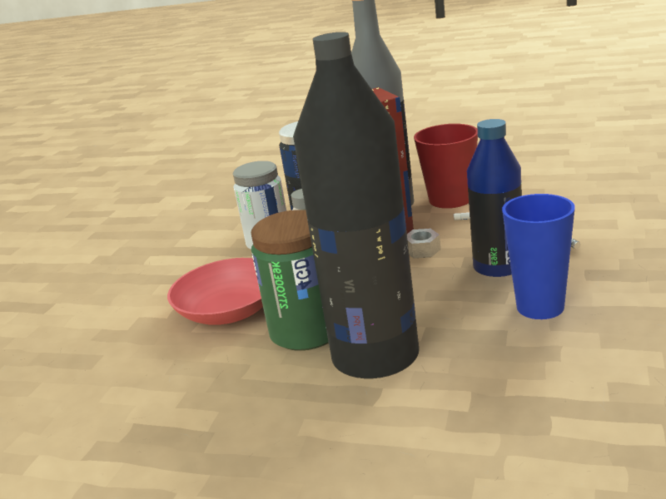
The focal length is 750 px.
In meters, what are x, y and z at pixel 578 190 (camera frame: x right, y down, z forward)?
(0.334, -0.081, 1.023)

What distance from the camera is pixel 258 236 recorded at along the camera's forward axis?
72.7 centimetres

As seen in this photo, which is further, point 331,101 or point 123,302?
point 123,302

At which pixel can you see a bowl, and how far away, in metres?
(217, 292), 0.894 metres

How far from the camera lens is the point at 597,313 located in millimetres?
753

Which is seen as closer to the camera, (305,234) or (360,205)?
(360,205)

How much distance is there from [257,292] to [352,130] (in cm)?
32.6

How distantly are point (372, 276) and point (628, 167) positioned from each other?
57.8cm

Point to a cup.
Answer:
(446, 162)

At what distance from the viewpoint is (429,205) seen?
1049 millimetres

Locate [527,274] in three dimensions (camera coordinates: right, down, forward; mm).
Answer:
(190, 24, 734)

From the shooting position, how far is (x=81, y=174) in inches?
55.10

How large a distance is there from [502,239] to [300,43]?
5.098 ft

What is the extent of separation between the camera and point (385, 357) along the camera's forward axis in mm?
699

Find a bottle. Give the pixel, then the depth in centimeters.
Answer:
(489, 197), 80.3 centimeters

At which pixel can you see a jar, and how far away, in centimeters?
[289,281], 72.5 centimeters

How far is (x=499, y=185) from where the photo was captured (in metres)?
0.795

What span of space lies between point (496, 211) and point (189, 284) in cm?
36.3

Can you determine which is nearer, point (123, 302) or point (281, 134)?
point (123, 302)

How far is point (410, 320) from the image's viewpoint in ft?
2.316

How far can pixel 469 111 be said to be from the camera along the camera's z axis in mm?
1403
